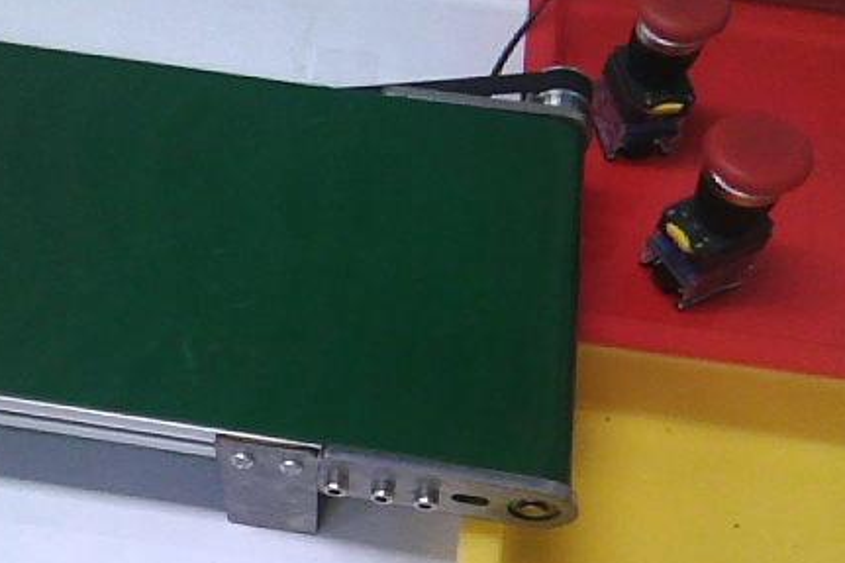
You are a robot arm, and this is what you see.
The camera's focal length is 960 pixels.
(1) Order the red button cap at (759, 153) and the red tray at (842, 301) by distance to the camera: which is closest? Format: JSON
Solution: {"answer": "red button cap"}
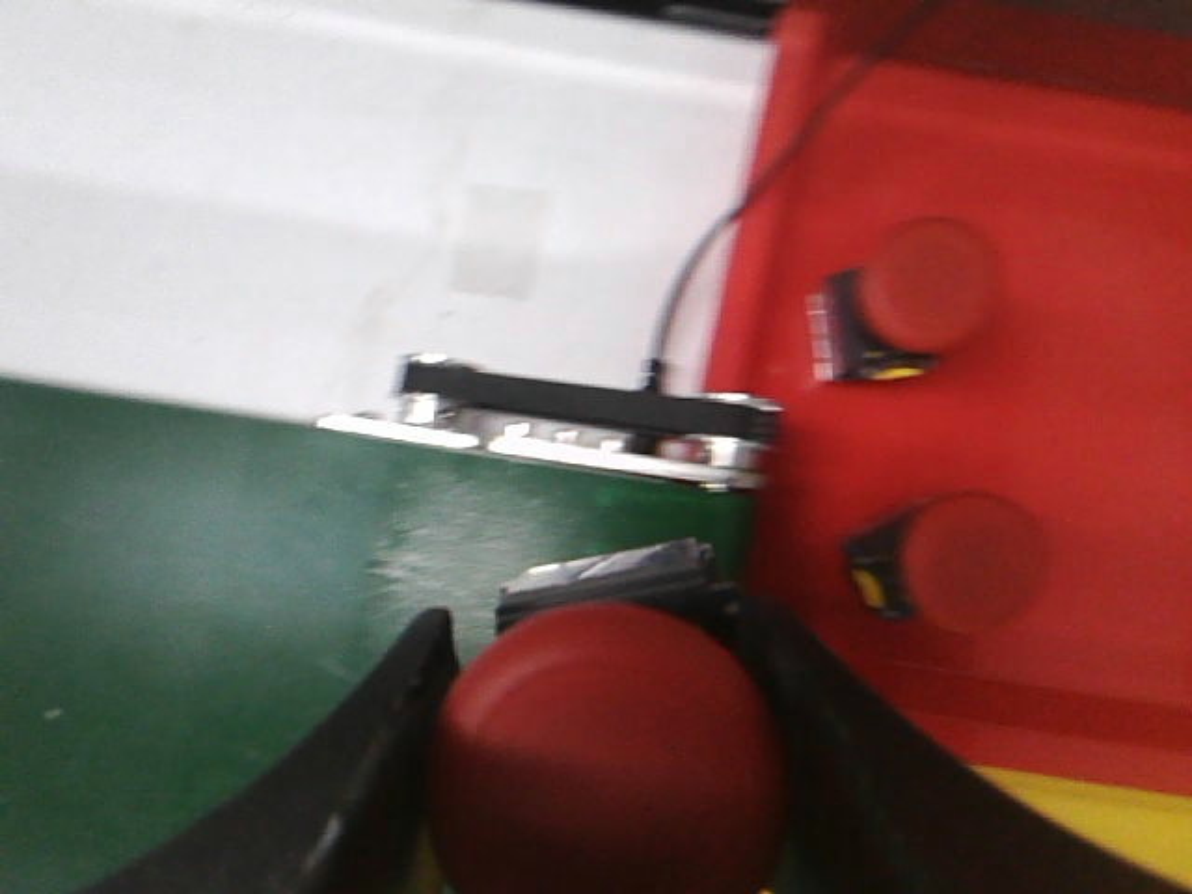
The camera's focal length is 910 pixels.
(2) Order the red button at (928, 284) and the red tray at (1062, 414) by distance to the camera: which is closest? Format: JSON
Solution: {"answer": "red button"}
